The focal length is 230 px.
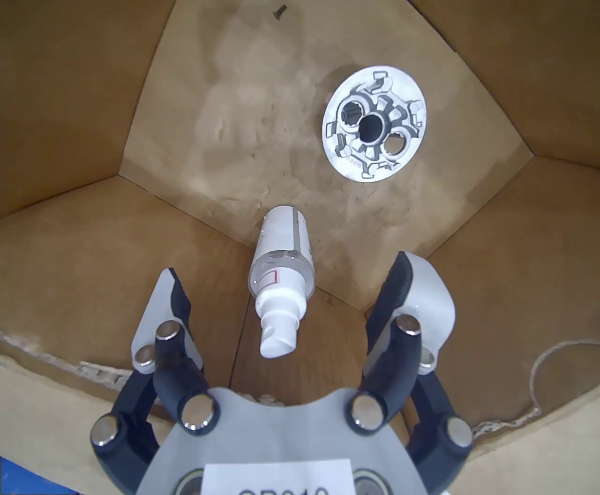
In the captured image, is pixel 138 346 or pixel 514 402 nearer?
pixel 138 346

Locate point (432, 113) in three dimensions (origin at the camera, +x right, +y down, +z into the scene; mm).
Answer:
(105, -105, 172)

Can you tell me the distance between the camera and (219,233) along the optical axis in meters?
0.216

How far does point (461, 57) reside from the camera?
0.150 metres

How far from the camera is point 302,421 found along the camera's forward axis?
57 mm

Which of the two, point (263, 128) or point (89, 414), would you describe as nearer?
point (89, 414)

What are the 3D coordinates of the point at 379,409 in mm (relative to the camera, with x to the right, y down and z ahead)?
(21, 42, 57)

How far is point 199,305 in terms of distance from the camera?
0.146m

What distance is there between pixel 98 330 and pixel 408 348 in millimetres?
132

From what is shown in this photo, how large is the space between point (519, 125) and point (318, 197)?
16.7 cm

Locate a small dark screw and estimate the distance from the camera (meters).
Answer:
(281, 9), 0.140 meters

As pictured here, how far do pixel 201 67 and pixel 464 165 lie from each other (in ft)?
0.736

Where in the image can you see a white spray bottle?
(281, 263)

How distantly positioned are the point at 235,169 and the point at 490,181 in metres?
0.225

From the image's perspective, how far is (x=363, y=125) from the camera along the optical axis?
6.48 inches

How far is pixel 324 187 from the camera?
0.653 feet

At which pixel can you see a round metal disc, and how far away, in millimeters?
[374, 123], 164 millimeters

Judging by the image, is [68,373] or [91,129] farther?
[91,129]

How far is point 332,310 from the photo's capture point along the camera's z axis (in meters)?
0.235

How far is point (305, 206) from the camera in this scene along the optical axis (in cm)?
20.8
